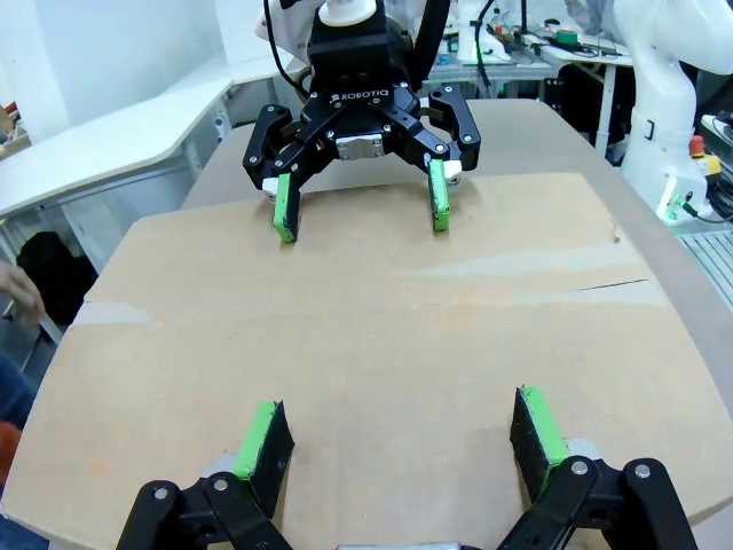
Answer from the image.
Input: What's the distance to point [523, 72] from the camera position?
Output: approximately 1.340 m
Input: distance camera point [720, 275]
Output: approximately 0.481 m
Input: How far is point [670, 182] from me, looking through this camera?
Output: approximately 0.540 m
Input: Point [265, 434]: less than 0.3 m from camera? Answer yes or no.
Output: yes
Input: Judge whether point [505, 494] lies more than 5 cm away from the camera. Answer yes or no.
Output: yes
